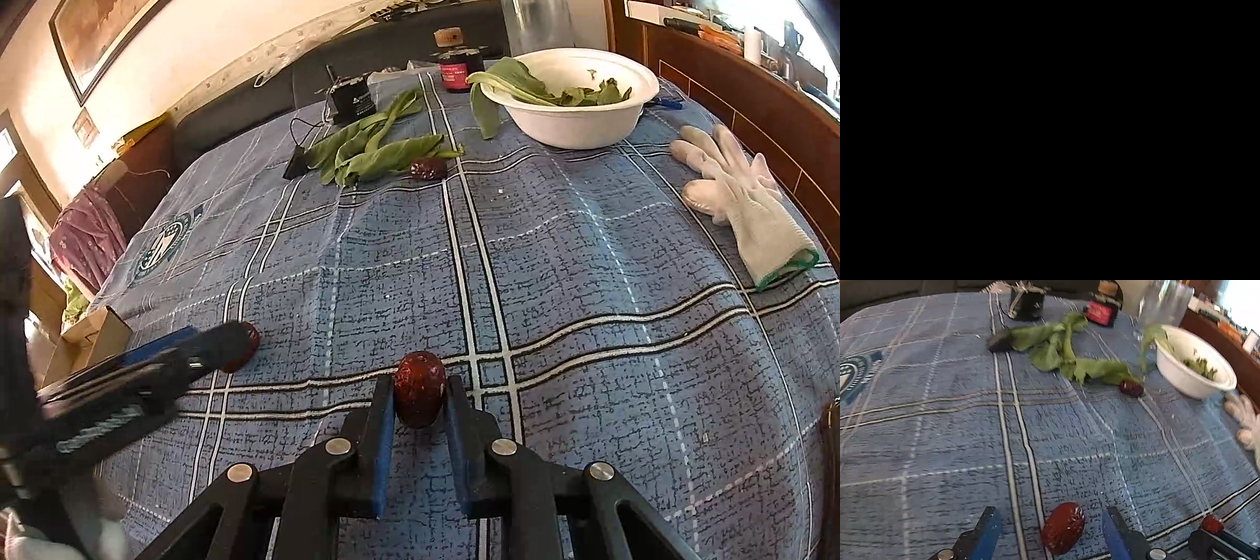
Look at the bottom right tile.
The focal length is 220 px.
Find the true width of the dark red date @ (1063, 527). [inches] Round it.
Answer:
1 inch
